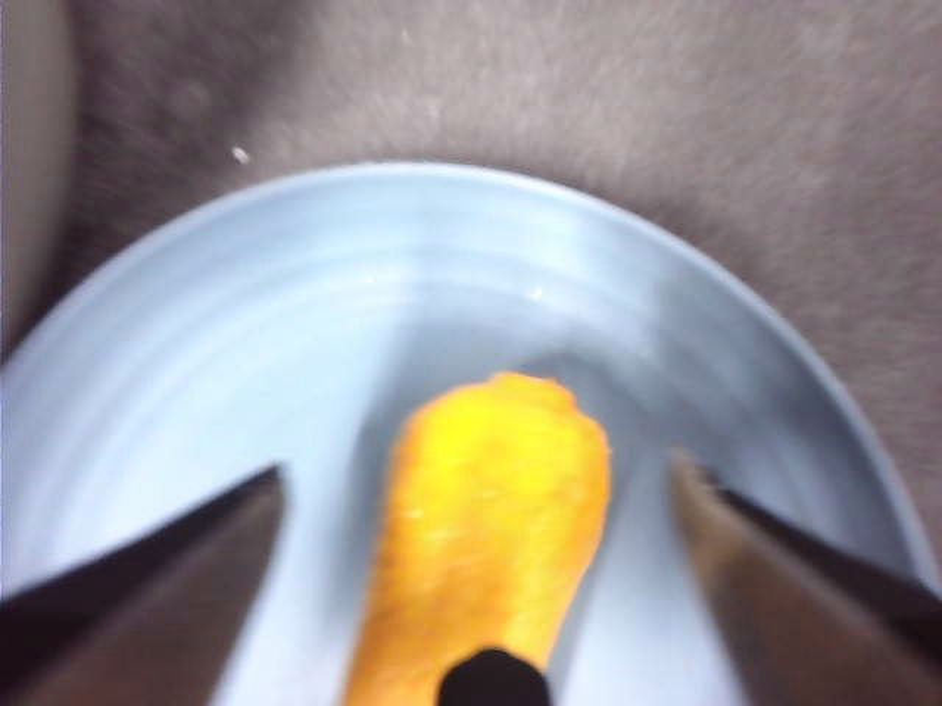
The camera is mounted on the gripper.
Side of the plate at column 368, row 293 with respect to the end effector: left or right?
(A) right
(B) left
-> B
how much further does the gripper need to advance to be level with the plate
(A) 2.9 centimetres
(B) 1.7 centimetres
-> A
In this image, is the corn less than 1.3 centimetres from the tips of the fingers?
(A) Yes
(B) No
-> B
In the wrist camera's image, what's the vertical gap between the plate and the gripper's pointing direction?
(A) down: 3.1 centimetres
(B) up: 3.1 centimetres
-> B
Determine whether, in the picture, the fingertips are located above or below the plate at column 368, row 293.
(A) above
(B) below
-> B
